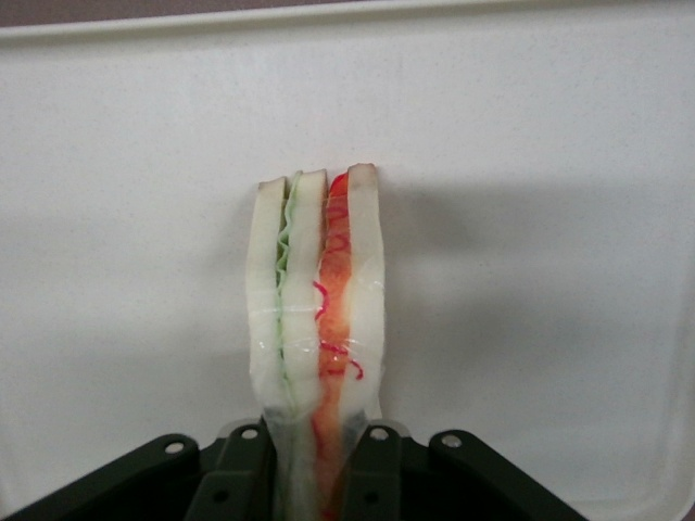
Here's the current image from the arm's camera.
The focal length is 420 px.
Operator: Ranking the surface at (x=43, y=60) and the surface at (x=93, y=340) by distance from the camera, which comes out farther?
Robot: the surface at (x=93, y=340)
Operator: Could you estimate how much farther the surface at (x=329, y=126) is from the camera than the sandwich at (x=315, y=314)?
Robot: 4.5 cm
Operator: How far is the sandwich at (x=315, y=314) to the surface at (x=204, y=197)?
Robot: 8.8 cm
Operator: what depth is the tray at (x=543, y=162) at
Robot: 17.8 cm
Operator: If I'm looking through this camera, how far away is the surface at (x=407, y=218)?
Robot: 18.6 cm
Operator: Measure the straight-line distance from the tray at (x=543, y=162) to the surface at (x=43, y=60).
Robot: 20.9 cm
